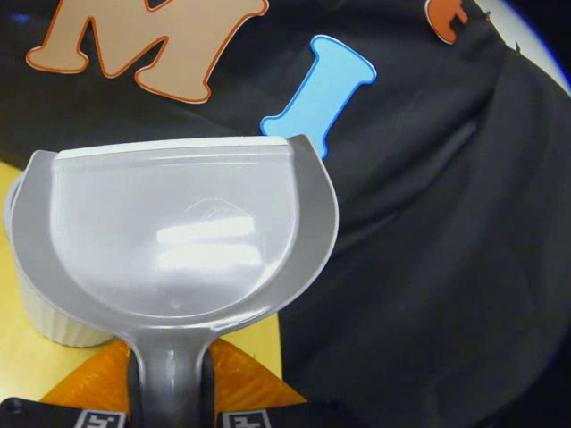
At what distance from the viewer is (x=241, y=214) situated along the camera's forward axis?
0.585ft

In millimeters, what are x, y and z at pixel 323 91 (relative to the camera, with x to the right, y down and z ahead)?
(96, -271, 533)

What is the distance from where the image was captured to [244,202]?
0.596 ft

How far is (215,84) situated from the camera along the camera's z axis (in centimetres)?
47.7

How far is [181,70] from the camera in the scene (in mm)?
438

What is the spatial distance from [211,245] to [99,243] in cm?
7.0

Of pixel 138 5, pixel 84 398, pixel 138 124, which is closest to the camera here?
pixel 84 398

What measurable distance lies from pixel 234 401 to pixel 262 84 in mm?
547

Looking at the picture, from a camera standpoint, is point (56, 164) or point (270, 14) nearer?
point (56, 164)

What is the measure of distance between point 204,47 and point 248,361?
524 mm

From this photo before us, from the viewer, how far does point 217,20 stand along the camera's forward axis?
38.7 centimetres

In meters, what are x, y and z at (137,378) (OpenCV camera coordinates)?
(-0.049, 0.073, 0.082)

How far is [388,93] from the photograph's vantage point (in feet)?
1.854

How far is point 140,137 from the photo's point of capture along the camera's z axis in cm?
50.9

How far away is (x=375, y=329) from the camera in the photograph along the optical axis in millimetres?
541

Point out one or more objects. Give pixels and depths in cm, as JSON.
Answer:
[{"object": "bin", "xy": [54, 323], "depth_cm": 23.4}]

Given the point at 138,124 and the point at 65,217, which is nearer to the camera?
the point at 65,217

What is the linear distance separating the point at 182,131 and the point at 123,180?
41.1cm
